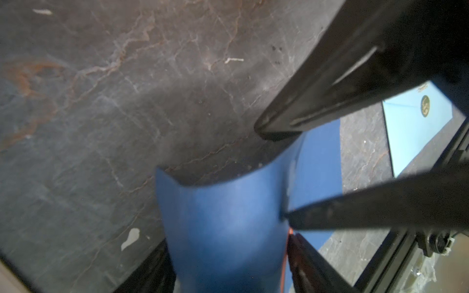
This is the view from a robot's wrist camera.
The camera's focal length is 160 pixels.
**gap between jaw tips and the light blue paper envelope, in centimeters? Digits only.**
30.5

